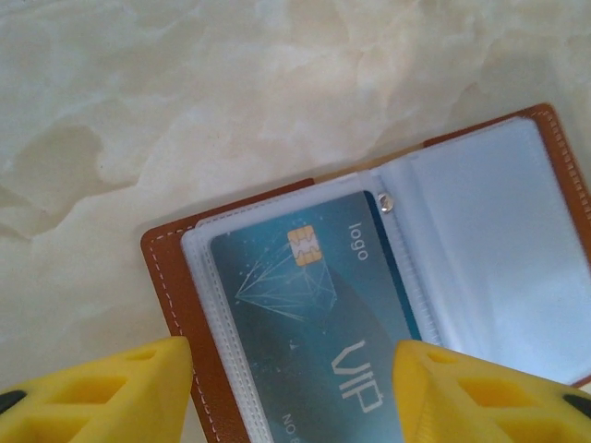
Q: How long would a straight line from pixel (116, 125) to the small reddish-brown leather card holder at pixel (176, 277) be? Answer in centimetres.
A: Roughly 5.3 cm
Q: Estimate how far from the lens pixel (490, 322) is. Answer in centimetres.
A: Roughly 12.4 cm
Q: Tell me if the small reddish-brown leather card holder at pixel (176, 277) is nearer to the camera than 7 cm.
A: Nope
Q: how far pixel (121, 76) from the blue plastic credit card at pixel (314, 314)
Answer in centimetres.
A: Roughly 9.8 cm
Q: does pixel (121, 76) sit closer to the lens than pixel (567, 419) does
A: Nope
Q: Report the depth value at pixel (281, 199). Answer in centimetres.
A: Roughly 11.3 cm
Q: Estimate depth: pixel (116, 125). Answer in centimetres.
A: Roughly 11.6 cm
